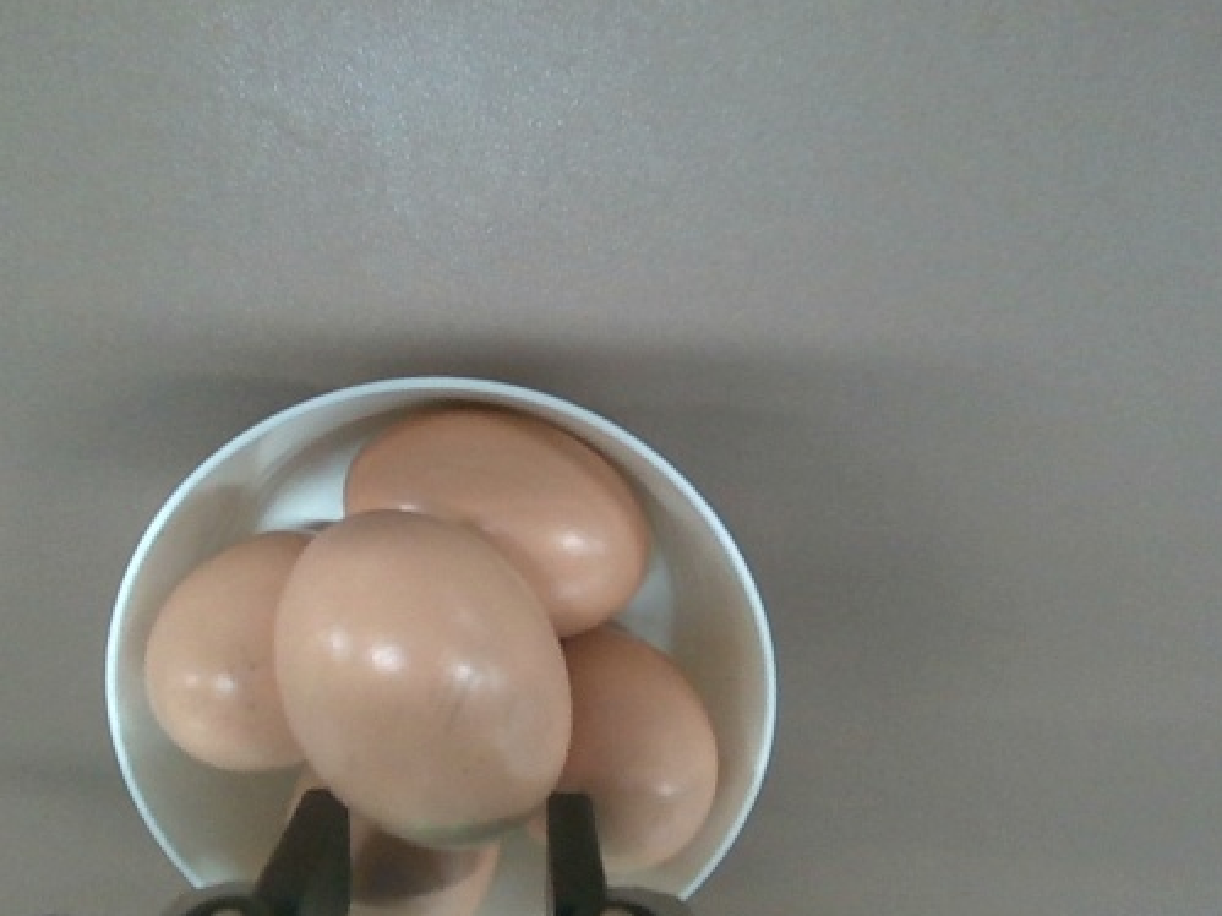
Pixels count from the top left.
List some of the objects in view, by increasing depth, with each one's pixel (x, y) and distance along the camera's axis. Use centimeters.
- brown egg: [422, 679]; 13.7 cm
- brown egg: [209, 664]; 15.6 cm
- brown egg: [579, 532]; 16.0 cm
- brown egg: [642, 743]; 16.4 cm

